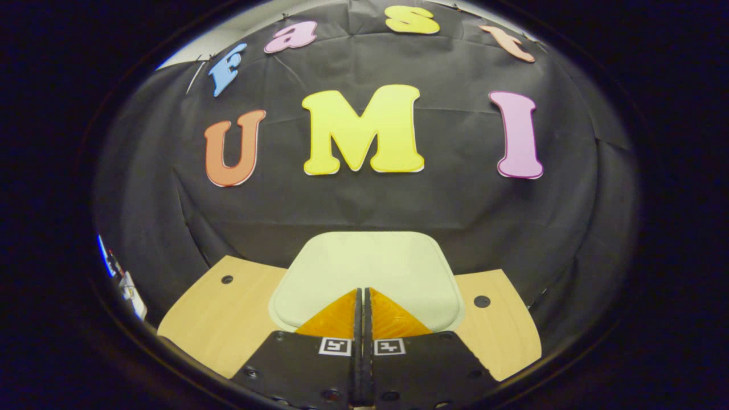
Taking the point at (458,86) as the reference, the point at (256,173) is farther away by 0.171 m.
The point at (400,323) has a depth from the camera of 0.092 m.
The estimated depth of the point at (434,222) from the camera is 0.502 m.
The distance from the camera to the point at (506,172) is 0.386 m.
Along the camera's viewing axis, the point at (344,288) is 0.191 m out.
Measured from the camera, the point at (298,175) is 0.524 m away.
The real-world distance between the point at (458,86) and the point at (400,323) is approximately 0.600 m.
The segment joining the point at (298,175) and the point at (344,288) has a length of 0.443 m.
